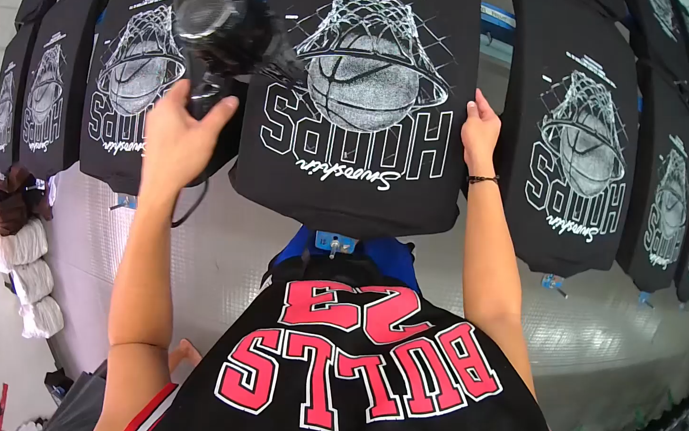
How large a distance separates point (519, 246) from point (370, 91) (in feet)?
1.371

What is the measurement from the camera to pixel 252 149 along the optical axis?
0.508 metres

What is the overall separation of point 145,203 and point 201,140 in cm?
8.2

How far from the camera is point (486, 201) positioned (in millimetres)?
389

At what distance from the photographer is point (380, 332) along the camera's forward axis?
1.032 feet

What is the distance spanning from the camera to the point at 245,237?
156.2 cm

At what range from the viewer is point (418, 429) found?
0.515ft

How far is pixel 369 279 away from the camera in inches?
20.43

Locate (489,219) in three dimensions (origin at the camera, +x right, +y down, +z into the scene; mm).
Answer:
(207, 4, 379)

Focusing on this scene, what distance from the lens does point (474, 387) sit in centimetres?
20.1

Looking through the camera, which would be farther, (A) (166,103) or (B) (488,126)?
(B) (488,126)

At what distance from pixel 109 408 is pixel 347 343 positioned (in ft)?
0.842

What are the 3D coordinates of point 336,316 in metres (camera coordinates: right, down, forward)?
(-0.008, 0.108, 0.301)

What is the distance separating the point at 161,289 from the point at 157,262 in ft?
0.115

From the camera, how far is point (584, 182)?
473 mm

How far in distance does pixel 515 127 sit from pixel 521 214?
171 mm

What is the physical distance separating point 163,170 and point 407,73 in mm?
414

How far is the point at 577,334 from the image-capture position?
1460mm

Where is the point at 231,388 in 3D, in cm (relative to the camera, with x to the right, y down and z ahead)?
(-8.5, 13.2, 18.3)
